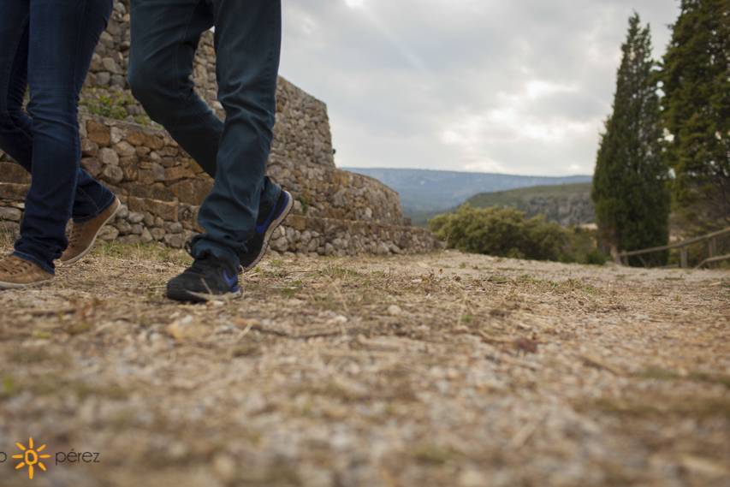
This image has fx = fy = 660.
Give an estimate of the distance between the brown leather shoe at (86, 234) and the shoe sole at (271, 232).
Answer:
0.54 m.
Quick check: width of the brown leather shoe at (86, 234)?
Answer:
0.08 m.
